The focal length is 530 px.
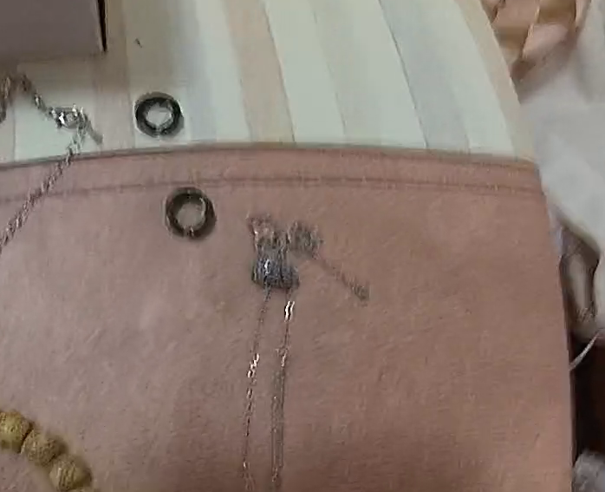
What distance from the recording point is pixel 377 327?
15.0 cm

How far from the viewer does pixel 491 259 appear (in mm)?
170

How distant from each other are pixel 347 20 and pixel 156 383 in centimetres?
14.2

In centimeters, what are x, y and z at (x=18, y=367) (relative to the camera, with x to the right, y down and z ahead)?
(-7.1, 2.9, 11.9)

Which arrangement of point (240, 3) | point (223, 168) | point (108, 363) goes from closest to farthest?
point (108, 363) < point (223, 168) < point (240, 3)

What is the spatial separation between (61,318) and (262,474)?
0.217 feet

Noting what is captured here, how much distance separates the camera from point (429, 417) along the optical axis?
14.7cm

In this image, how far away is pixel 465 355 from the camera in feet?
0.513

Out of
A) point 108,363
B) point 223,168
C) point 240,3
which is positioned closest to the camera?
point 108,363

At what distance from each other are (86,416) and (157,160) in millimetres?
73

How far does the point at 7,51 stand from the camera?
0.138 m

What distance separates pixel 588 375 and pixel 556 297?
0.612 m

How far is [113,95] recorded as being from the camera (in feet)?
0.491

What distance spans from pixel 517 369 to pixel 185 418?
106 mm

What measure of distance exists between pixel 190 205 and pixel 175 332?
3.6 centimetres

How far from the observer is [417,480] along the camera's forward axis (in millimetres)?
141

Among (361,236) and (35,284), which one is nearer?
(35,284)

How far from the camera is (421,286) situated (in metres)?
0.158

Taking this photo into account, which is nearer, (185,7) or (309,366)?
(309,366)

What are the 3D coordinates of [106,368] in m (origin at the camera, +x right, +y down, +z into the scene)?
(-0.049, 0.030, 0.125)

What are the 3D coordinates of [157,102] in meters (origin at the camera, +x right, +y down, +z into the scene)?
(-0.040, -0.044, 0.152)

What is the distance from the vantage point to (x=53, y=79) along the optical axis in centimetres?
14.6

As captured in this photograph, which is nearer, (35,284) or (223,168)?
(35,284)
